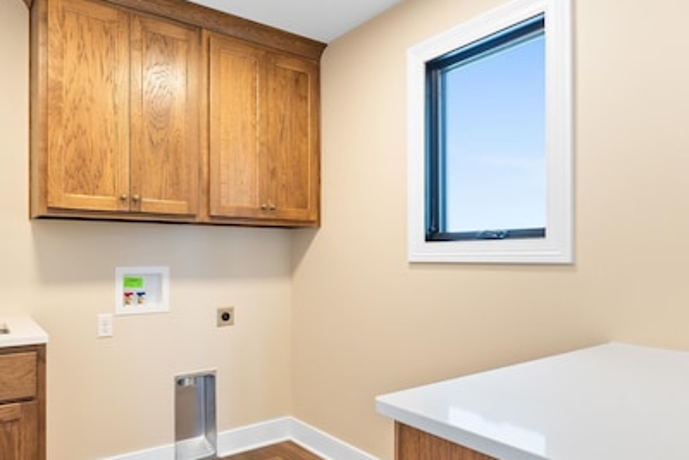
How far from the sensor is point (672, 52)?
1.74 meters

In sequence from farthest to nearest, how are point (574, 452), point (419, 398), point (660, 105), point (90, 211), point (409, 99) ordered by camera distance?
point (409, 99)
point (90, 211)
point (660, 105)
point (419, 398)
point (574, 452)

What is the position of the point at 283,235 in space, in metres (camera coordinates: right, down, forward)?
(-0.42, 0.04, 3.20)

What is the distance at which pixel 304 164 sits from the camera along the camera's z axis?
2.97 m

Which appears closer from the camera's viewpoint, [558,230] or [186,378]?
[558,230]

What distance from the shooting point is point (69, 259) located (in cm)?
232

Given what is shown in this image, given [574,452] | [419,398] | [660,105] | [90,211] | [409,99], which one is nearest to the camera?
[574,452]

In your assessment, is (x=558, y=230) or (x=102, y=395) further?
(x=102, y=395)

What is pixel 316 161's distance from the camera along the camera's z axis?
3.02 metres

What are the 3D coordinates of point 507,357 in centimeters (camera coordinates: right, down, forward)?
(64, 53, 209)

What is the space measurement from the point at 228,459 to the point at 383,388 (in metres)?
1.02

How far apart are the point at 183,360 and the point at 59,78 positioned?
1.59 meters

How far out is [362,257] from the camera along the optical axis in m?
2.73

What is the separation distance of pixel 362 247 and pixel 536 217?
920 mm

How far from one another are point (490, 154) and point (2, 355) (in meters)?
2.16

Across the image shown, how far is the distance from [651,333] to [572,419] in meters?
0.91

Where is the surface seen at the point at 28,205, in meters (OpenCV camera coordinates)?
(-1.55, -0.12, 2.22)

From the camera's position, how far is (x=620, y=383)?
1263 millimetres

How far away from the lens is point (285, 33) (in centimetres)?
286

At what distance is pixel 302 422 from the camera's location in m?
3.03

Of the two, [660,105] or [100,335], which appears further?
[100,335]

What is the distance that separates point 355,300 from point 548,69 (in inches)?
55.8

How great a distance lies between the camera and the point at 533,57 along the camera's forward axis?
7.18ft
